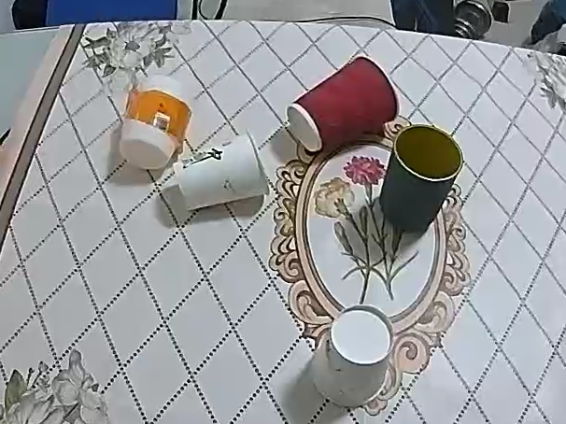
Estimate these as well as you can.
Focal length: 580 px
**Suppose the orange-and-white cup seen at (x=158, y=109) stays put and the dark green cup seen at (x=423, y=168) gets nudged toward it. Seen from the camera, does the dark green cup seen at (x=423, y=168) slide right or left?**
left

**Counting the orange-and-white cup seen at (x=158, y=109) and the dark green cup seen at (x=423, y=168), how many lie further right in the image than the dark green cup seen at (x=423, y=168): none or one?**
none

